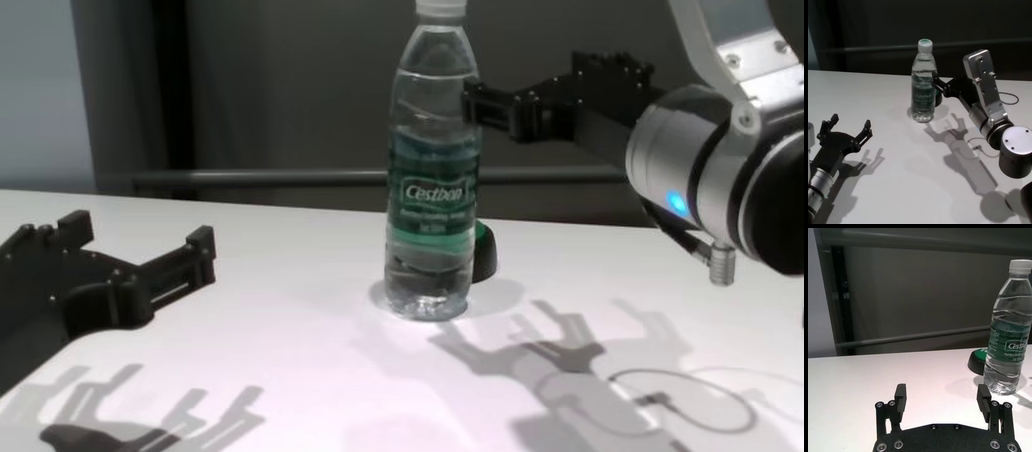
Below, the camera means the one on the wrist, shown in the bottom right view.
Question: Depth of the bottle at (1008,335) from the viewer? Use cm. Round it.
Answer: approx. 28 cm

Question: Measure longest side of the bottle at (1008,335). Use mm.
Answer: approx. 215 mm

